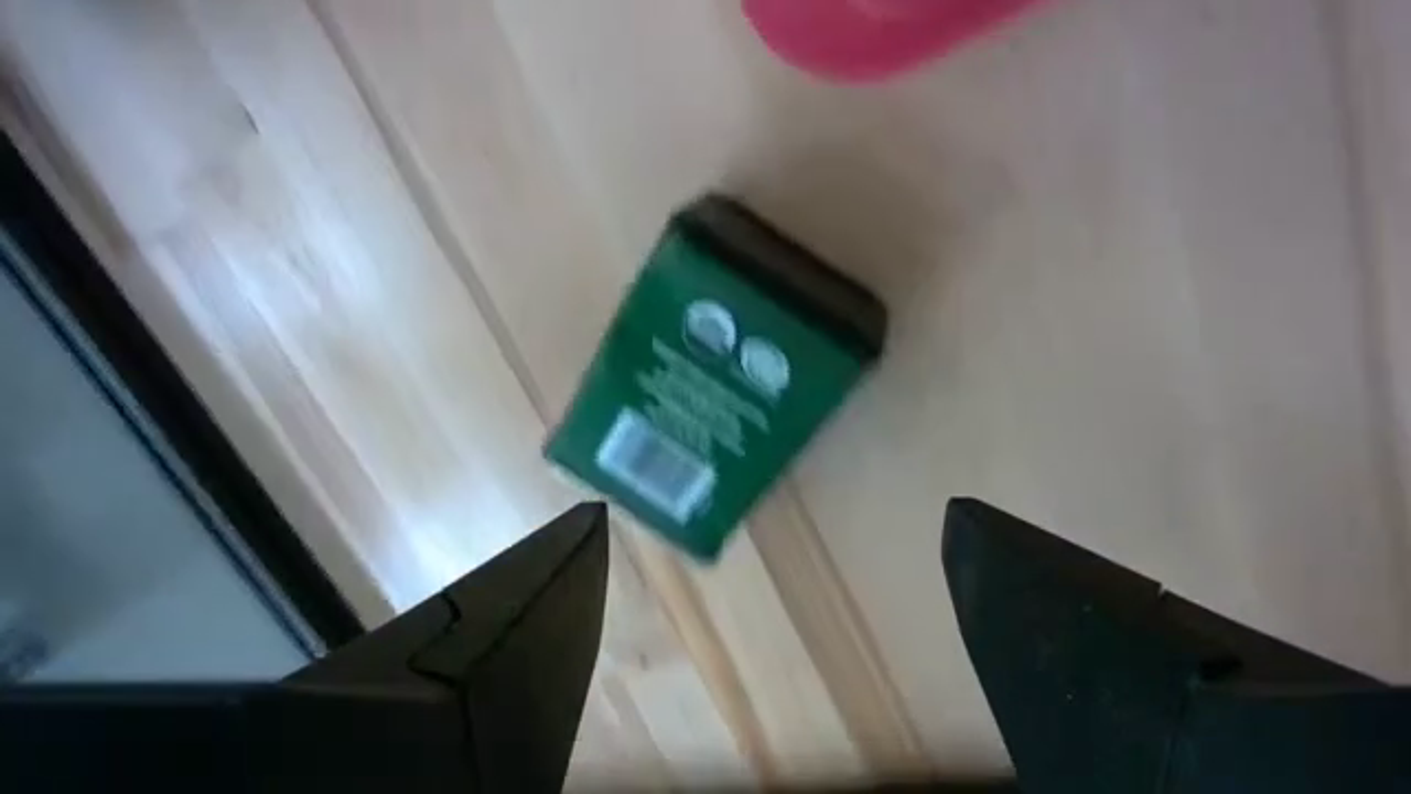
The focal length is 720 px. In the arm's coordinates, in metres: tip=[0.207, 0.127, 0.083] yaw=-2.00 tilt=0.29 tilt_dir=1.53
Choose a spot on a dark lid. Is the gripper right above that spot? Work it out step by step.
Dark lid: at (781, 267)
Going straight down, the gripper lands at: (830, 370)
Offset right in the picture ≈ -0.014 m
Offset up in the picture ≈ 0.021 m
Picture right, in the arm's axes = (cos(yaw), sin(yaw)) = (cos(-2.00), sin(-2.00)) = (-0.416, -0.909)
Picture up, in the arm's axes = (-sin(yaw), cos(yaw)) = (0.909, -0.416)
Move = offset right × picture right + offset up × picture up = -0.014 × (-0.416, -0.909) + 0.021 × (0.909, -0.416) = (0.025, 0.004) m
Goal = tip + move = (0.207, 0.127) + (0.025, 0.004) = (0.232, 0.131) m
Distance to move = √(0.025² + 0.004²) = 0.025 m
Lined up (within 0.02 m)? 0.025 ≥ 0.02, so no
